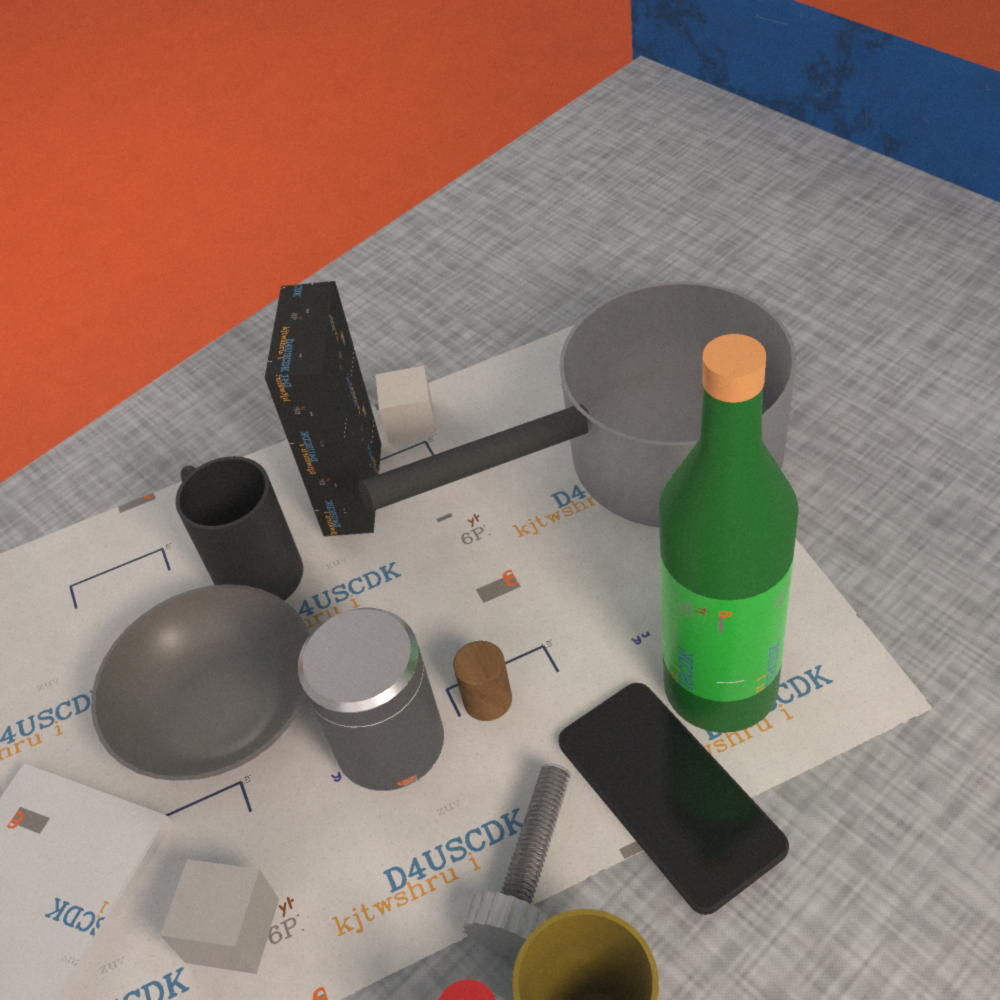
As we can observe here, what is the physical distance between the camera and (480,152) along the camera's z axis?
7.596ft

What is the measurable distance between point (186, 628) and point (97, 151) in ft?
6.208

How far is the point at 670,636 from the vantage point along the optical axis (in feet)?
2.432

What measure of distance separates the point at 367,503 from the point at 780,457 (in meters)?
0.315

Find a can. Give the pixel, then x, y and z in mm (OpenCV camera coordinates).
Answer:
[372, 698], at (-74, 116, 709)

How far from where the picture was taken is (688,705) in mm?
780

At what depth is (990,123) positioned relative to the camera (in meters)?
1.054

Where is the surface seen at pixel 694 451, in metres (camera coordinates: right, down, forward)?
(0.103, -0.026, 0.641)

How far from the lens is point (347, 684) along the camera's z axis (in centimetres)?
71.7

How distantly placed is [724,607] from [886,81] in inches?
25.76

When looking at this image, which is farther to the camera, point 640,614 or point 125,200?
point 125,200

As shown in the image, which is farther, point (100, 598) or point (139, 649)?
point (100, 598)

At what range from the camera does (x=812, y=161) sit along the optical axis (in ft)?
3.828

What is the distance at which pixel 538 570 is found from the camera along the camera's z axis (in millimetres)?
891

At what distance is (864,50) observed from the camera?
1.104 m

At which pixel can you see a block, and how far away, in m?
[220, 916], 0.701 m

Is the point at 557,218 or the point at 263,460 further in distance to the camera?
the point at 557,218

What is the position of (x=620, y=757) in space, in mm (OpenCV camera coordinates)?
(77, 165, 778)

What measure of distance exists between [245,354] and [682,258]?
403mm
